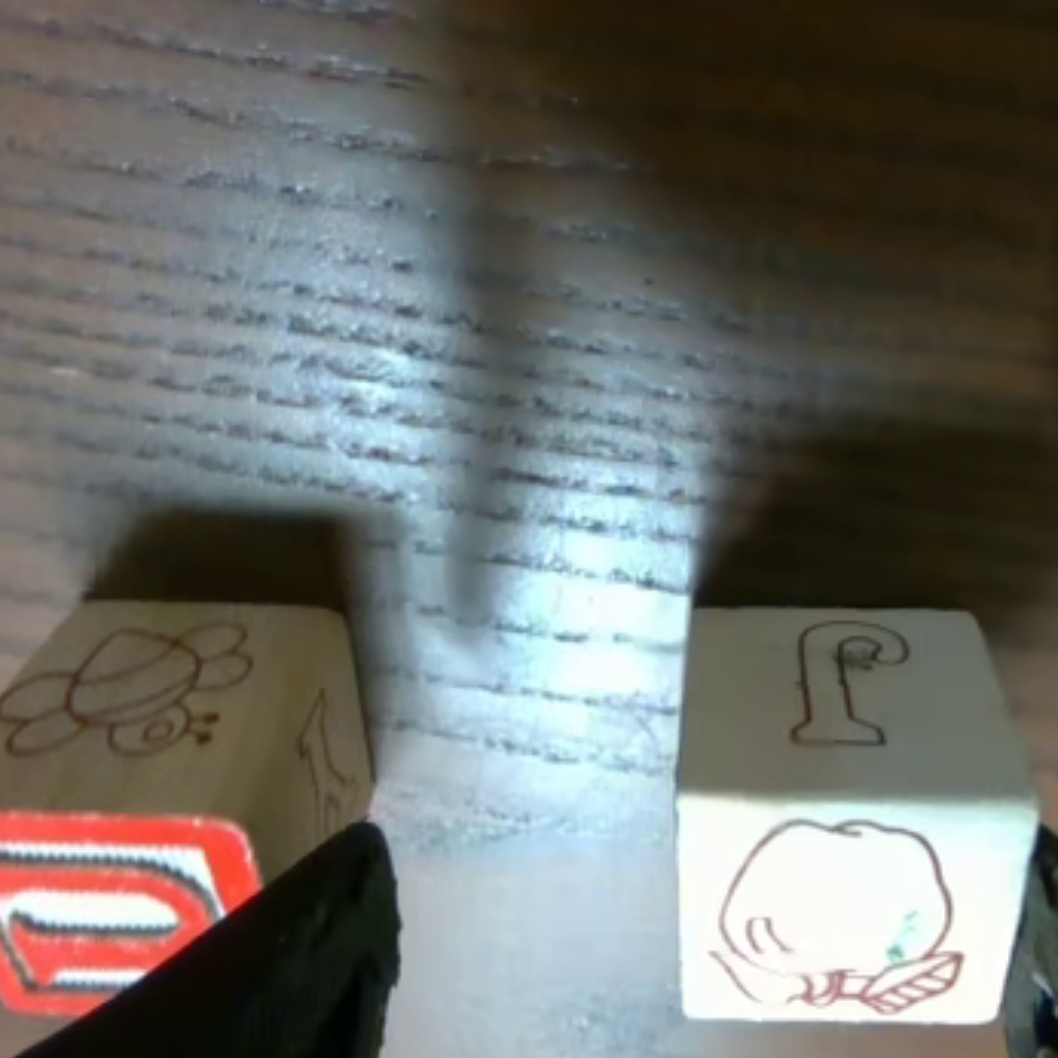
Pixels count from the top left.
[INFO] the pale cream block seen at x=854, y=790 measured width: 3 cm
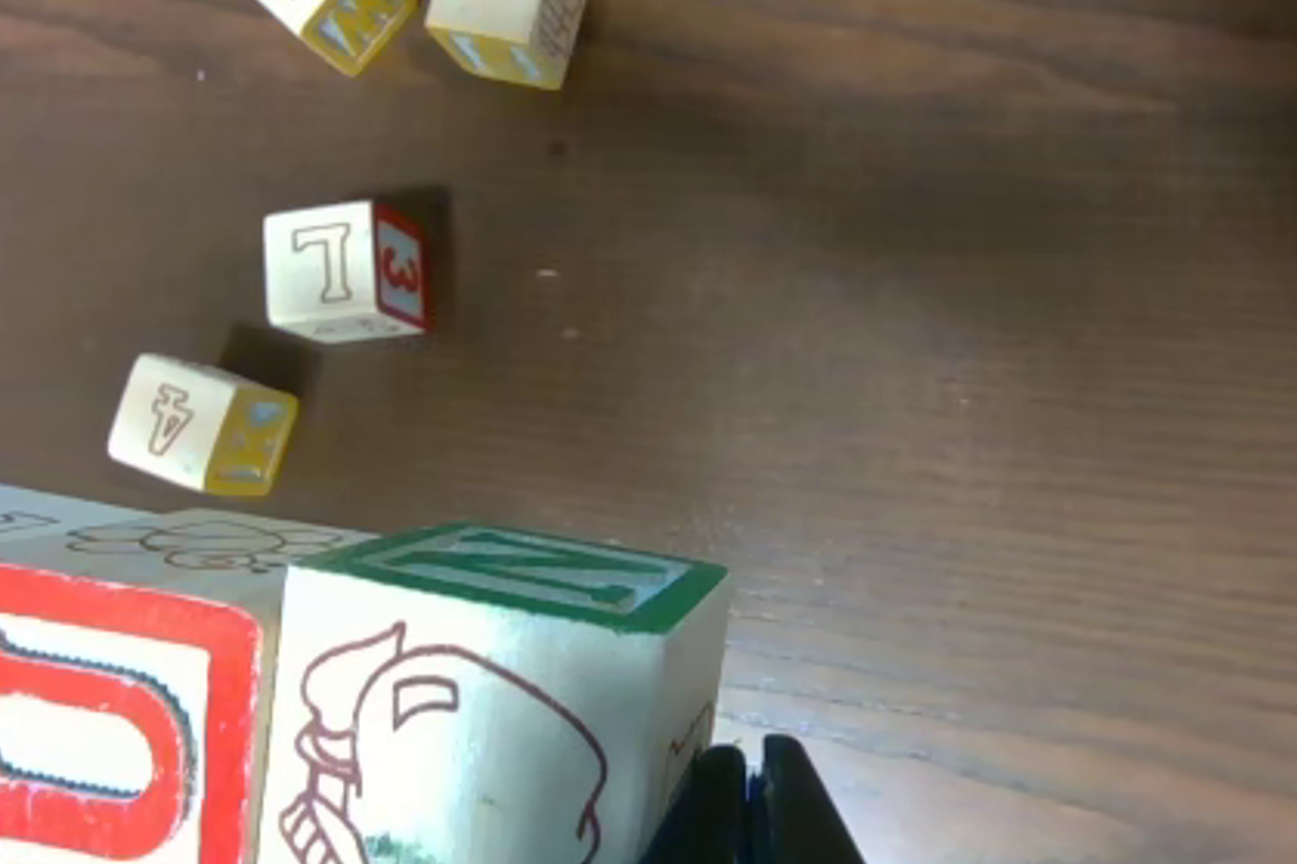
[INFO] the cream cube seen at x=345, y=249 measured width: 4 cm
